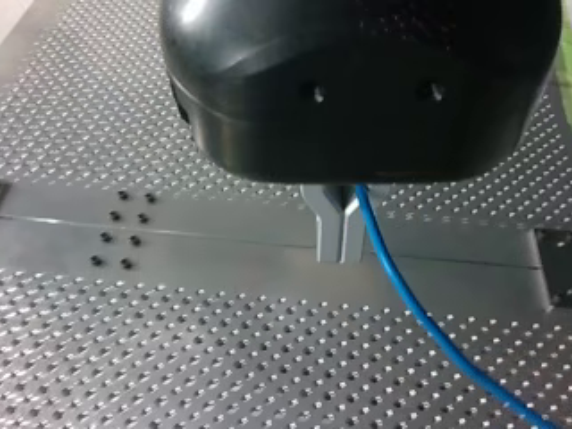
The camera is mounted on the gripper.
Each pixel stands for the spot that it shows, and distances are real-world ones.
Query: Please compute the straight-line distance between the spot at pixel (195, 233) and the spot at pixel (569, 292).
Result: Around 14.9 in.
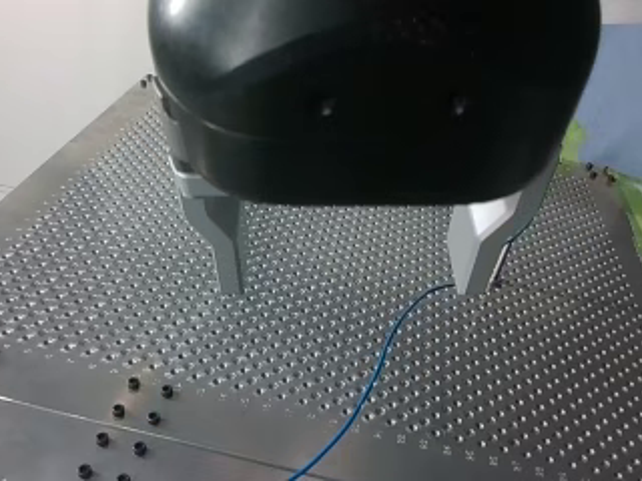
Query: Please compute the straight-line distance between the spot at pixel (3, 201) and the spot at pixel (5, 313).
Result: Around 7.9 in.
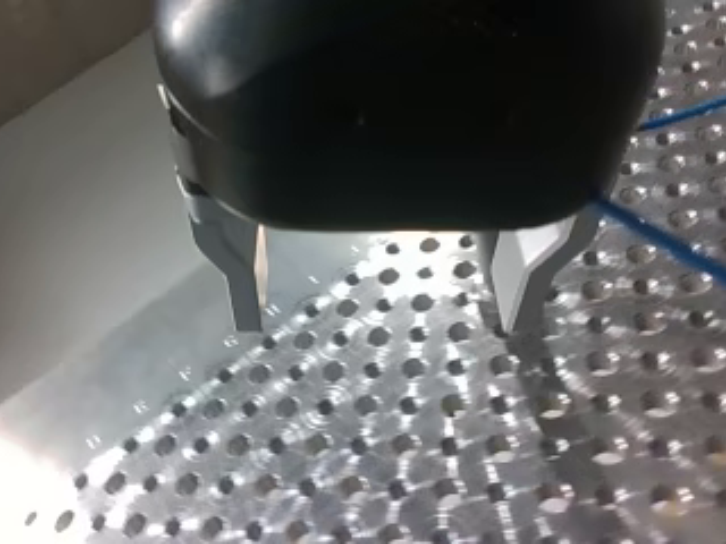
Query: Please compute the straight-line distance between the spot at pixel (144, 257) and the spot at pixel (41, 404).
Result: Around 47.9 in.
